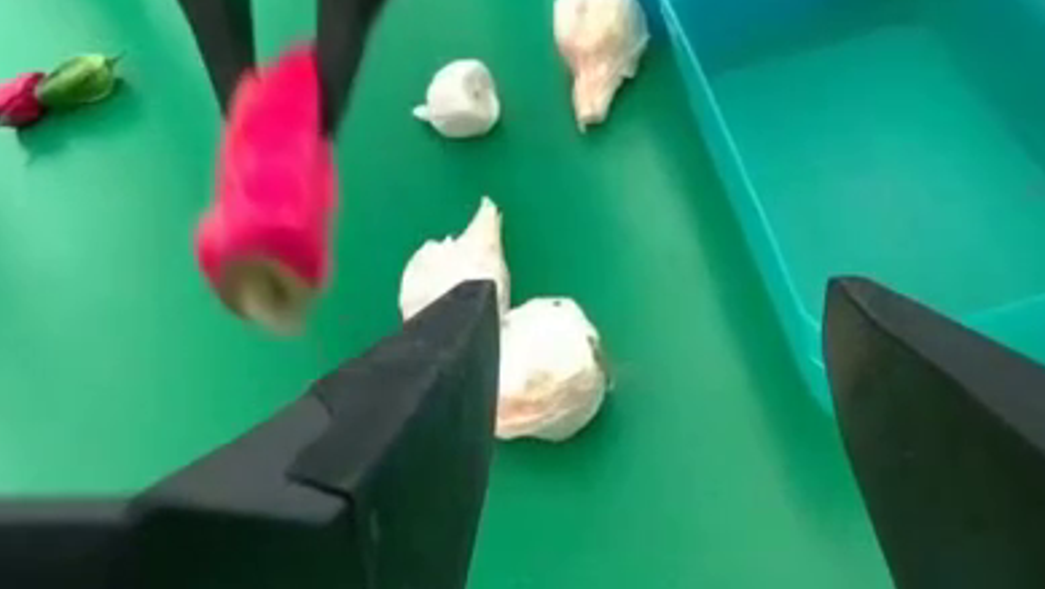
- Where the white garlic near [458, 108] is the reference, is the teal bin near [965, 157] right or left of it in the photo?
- Right
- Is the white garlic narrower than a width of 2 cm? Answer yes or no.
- No
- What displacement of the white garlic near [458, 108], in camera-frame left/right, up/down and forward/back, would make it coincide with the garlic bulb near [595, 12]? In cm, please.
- Right by 5.9 cm; up by 4.1 cm; back by 0.0 cm
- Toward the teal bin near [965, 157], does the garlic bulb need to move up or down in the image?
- Down
